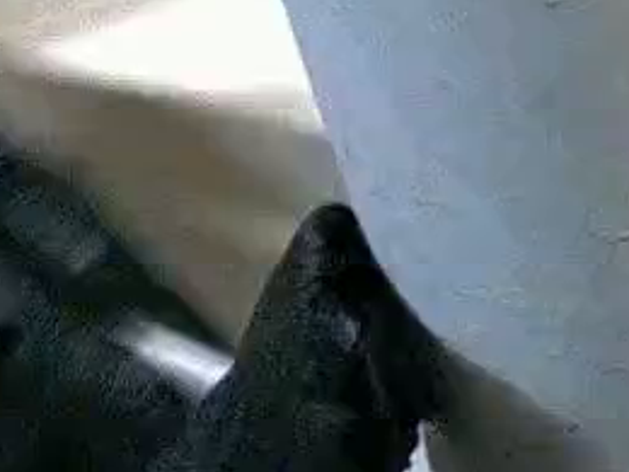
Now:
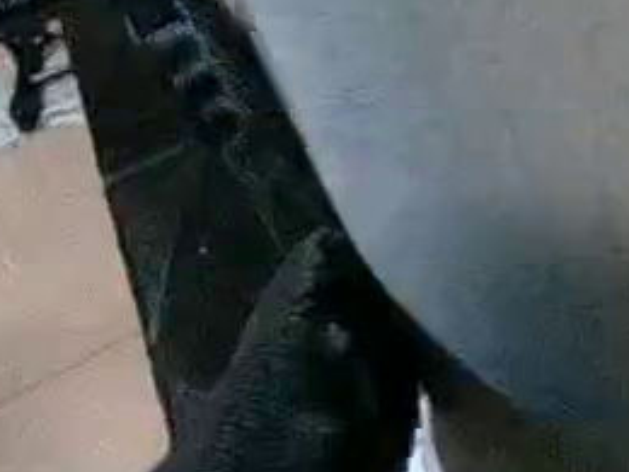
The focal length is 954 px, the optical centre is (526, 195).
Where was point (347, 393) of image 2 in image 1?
on the gripper
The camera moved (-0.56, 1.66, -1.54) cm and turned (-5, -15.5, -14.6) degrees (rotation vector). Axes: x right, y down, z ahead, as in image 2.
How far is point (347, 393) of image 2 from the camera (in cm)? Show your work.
In image 1: it moves with the camera, so can't triangulate
Estimated depth: about 8.2 cm
